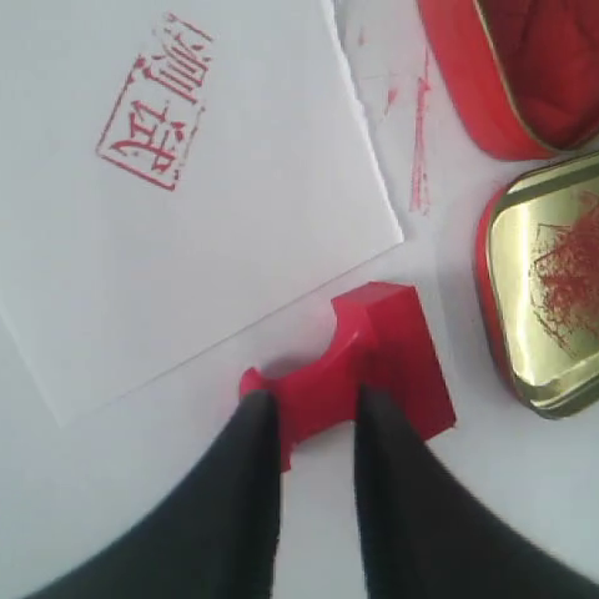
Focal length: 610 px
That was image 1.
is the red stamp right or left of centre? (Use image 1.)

Left

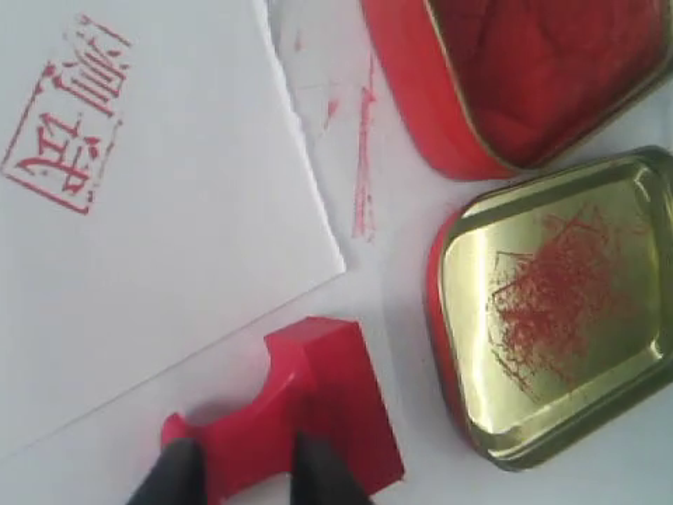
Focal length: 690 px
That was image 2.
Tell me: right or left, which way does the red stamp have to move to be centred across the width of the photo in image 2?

Right

